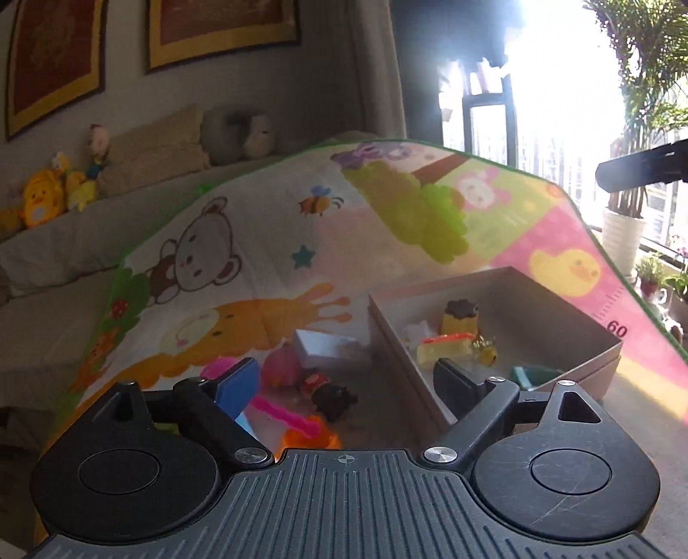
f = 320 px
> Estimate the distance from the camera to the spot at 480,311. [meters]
Approx. 0.382 m.
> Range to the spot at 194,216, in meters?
Approx. 0.669 m.
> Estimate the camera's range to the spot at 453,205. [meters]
Approx. 0.534 m.
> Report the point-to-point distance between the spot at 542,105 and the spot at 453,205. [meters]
Approx. 2.196 m.
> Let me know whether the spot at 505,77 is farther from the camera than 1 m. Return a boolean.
True
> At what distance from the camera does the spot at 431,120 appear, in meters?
Approx. 1.062 m.
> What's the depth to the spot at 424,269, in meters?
Approx. 0.506 m.
